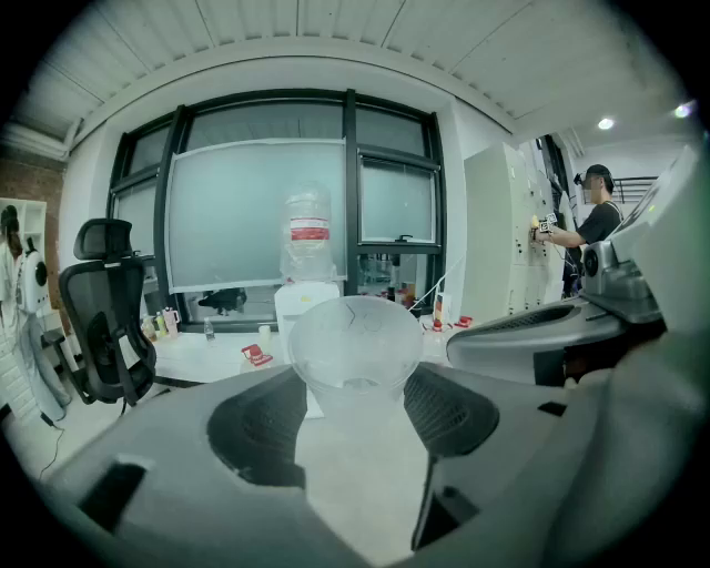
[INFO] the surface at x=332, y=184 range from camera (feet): 4.0
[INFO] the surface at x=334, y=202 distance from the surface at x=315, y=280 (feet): 2.5
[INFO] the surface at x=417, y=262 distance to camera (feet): 6.1
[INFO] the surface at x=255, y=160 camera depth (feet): 3.4
